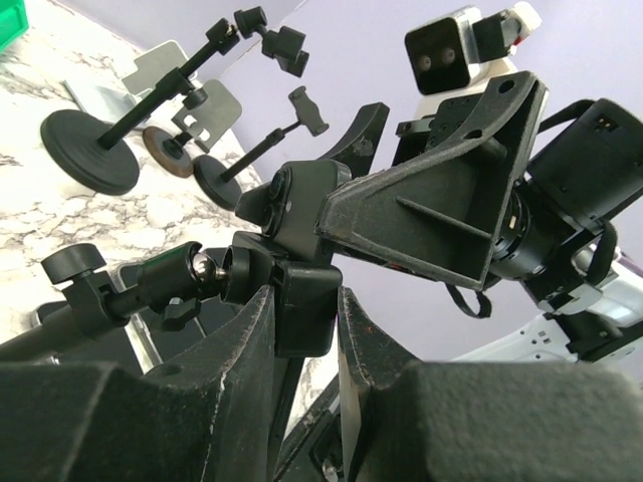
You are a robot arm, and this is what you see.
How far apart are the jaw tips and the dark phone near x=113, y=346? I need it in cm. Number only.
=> 26.5
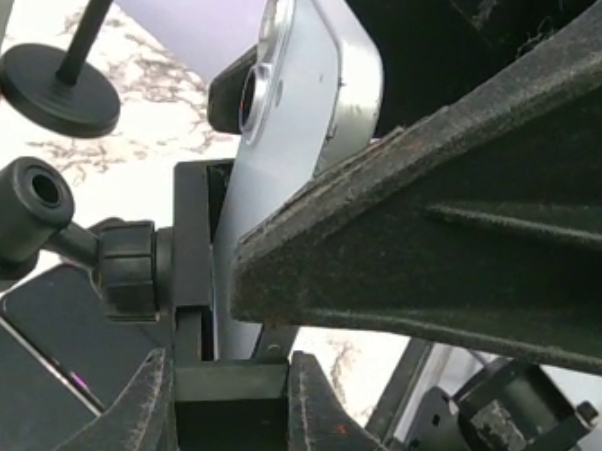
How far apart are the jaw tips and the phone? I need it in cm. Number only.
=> 6.1
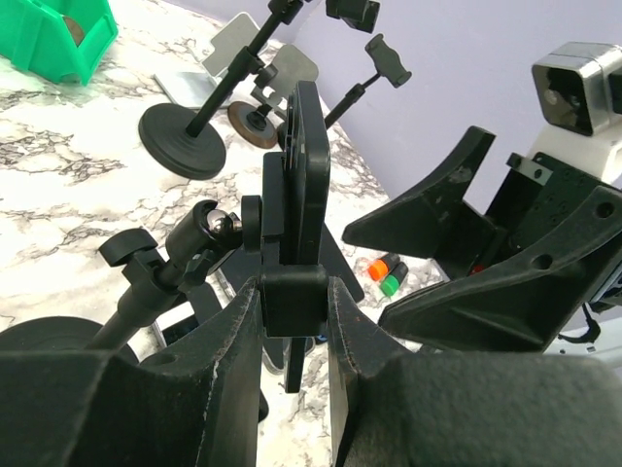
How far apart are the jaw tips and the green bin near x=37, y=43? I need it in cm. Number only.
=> 39.2
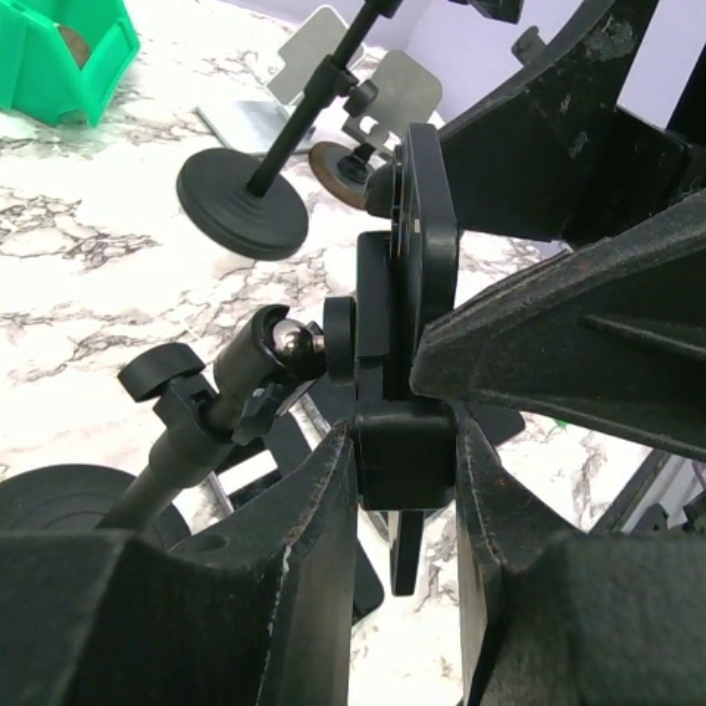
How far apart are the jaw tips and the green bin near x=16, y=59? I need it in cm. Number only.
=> 39.7
